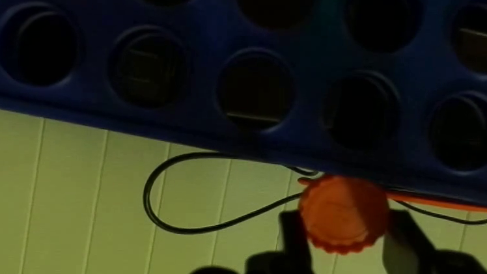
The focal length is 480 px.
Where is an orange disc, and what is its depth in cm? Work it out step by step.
Position in the image: (343, 212)
Opposite edges: (299, 211), (388, 220)
Apparent size = √((388 − 299)² + (220 − 211)²) = 89 px
Actual size ≈ 2.9 cm
Distance from the camera = focal length × actual size ÷ apparent size = 480 × 2.9 ÷ 89 = 15.6 cm
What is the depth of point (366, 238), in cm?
15.3
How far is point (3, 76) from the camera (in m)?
0.147
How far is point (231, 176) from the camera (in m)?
0.637
